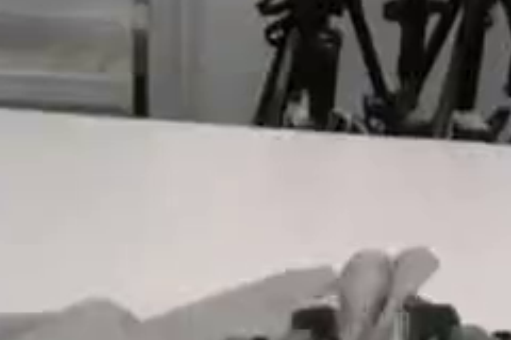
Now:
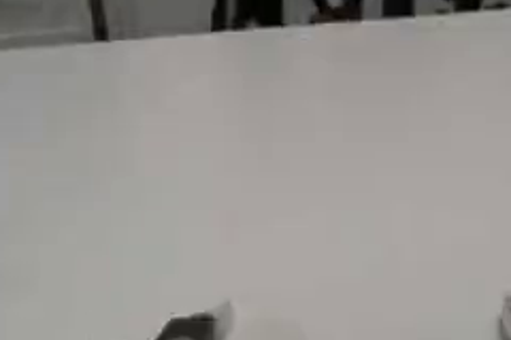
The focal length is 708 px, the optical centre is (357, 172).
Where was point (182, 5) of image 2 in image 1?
[243, 57]
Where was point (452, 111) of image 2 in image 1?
[453, 304]
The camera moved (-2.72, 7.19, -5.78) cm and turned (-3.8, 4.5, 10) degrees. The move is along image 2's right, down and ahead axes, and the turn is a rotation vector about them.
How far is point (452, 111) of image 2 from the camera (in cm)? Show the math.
In image 1: (453, 304)
Lens distortion: small
Without the rotation = (453, 304) rotated by (3.8, -4.5, -10) degrees = (413, 242)
Shift in y = 242 − 111 = 131 px
Pixels from centre = 242 − 172 = 70 px
Depth = (focal length × move down − pixels from centre × move ahead) / shift = (708 × 7.19 − 70 × (-5.78)) / 131 = (5090.52 − (-404.6)) / 131 = 5495.12 / 131 = 41.9 cm
